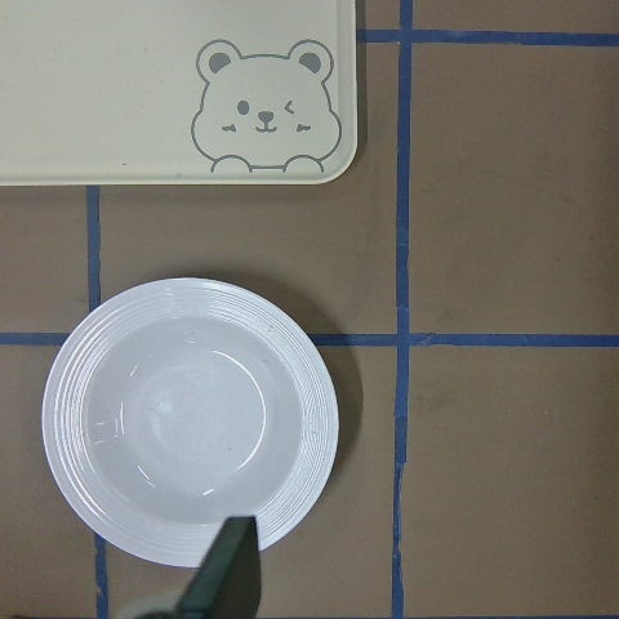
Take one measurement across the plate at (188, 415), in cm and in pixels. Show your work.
Real size ~ 22.5 cm
Opposite edges: (47, 455), (332, 384)
Size in the image = sqrt((332 - 47)**2 + (455 - 384)**2) = 294 px
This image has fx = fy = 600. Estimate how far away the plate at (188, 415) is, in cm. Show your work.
Depth = focal length * real size / size in the image = 600 * 22.5 / 294 = 45.9 cm
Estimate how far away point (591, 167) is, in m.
0.48
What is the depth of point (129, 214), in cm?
47.4
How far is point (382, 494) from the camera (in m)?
0.50
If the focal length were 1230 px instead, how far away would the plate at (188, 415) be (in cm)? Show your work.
Depth = focal length * real size / size in the image = 1230 * 22.5 / 294 = 94.1 cm
